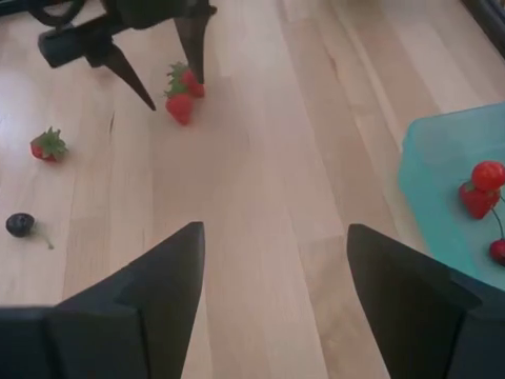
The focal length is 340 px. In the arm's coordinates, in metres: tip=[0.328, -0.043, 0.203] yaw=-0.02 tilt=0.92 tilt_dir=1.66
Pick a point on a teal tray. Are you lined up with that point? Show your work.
Teal tray: pixel (437, 158)
Going straight down, the gripper lands at: (293, 341)
Gap right in the picture ≈ 0.155 m
Gap up in the picture ≈ 0.165 m
Picture right, in the arm's axes = (cos(yaw), sin(yaw)) = (cos(-0.02), sin(-0.02)) = (1.000, -0.020)
Picture up, in the arm's axes = (-sin(yaw), cos(yaw)) = (0.020, 1.000)
Move = gap right · picture right + gap up · picture up = 0.155 · (1.000, -0.020) + 0.165 · (0.020, 1.000) = (0.158, 0.162) m
Goal = tip + move = (0.328, -0.043) + (0.158, 0.162) = (0.486, 0.119) m
Length of the move = √(0.158² + 0.162²) = 0.226 m
Lined up (within 0.02 m)? 0.226 ≥ 0.02, so no
